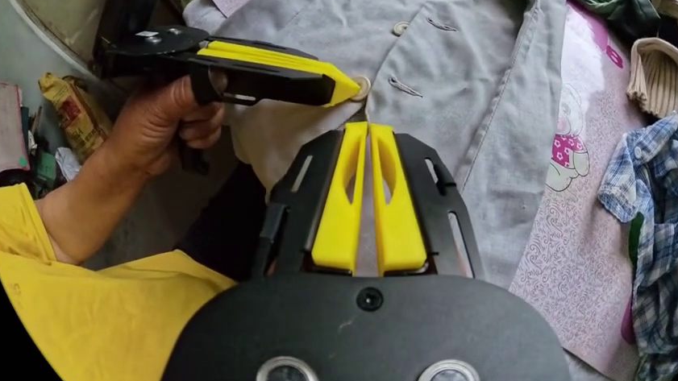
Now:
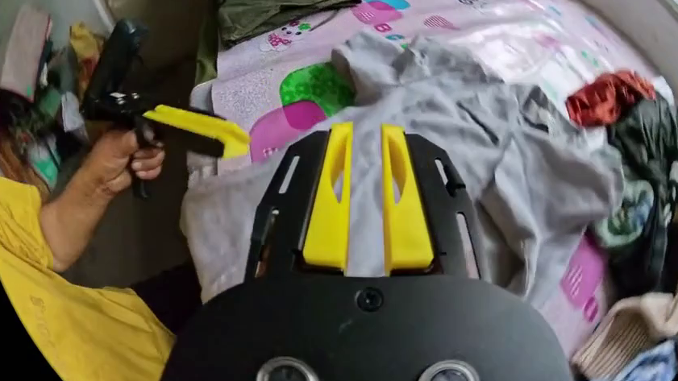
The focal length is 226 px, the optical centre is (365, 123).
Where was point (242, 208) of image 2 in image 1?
[262, 23]
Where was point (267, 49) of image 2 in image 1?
out of view
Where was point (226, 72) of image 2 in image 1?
out of view
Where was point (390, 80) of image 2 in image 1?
out of view
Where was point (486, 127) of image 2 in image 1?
out of view
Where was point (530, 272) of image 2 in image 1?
out of view
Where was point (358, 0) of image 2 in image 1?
out of view
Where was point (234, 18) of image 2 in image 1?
out of view
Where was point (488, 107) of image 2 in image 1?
out of view
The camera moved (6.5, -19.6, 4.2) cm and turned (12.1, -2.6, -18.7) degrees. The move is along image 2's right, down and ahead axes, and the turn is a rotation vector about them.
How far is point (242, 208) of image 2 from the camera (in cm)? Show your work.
In image 1: (262, 23)
Lens distortion: too large to triangulate
Estimated depth ~ 22.7 cm
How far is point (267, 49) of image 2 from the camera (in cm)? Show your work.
In image 1: out of view, so can't triangulate
Estimated depth ~ 43.5 cm
